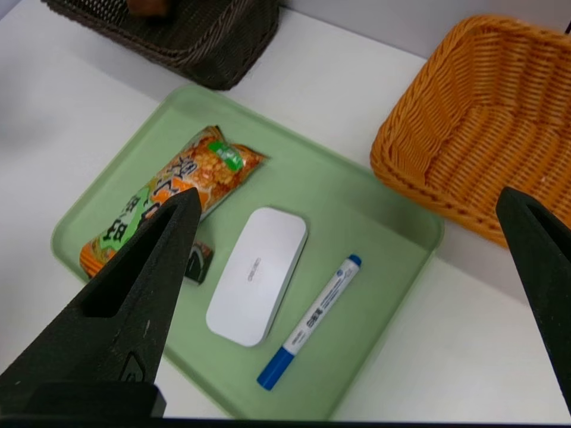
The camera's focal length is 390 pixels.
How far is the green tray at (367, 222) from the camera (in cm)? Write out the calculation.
Real span ≈ 27.0 cm
Edge pixels: (168, 358), (313, 142)
Span in the image = √((313 − 168)² + (358 − 142)²) = 260 px
Distance from the camera = focal length × real span / span in the image = 390 × 27.0 / 260 = 40.5 cm
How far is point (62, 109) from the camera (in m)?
0.544
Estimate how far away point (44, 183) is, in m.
0.497
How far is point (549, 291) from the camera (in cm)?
8.9
